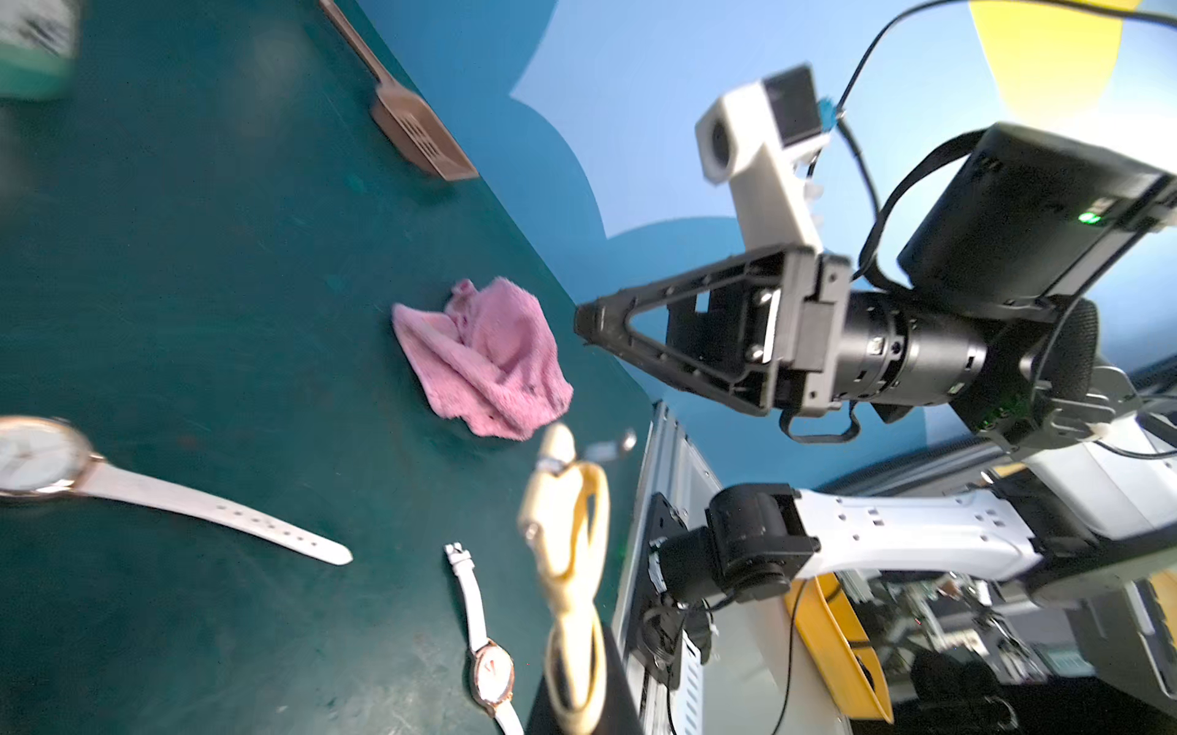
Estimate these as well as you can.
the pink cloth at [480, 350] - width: 10.4cm.
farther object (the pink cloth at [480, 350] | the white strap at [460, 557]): The pink cloth.
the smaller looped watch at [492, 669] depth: 24.3cm.
